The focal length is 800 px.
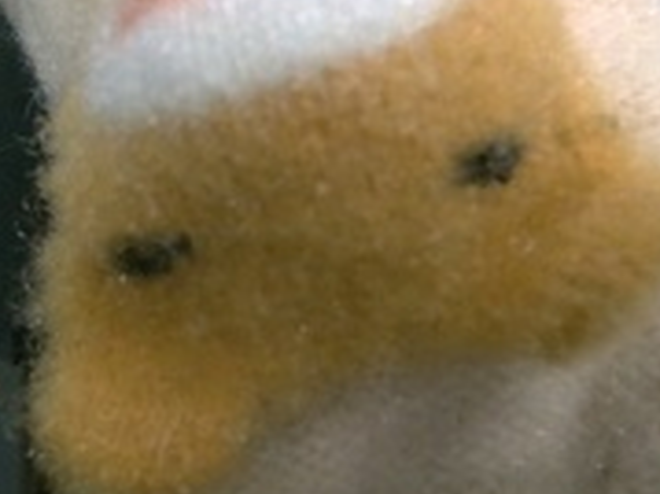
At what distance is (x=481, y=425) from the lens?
0.064 metres

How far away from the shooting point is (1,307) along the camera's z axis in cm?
13.5

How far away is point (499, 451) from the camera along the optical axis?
65 millimetres

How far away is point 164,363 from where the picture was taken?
0.202 ft

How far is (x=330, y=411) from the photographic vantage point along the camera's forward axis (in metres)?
0.064

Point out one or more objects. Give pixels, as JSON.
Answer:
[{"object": "fuzzy plush toy", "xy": [385, 259]}]

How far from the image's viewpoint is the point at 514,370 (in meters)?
0.064

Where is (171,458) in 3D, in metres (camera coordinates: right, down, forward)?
(-0.012, 0.017, 0.062)

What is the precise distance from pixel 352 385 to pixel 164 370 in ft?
0.049

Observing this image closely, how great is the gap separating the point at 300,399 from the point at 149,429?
0.040 ft

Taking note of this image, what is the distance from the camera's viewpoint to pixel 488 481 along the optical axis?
0.214 ft

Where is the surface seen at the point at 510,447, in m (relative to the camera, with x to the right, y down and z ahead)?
(0.014, 0.016, 0.065)

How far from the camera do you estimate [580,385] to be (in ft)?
0.212
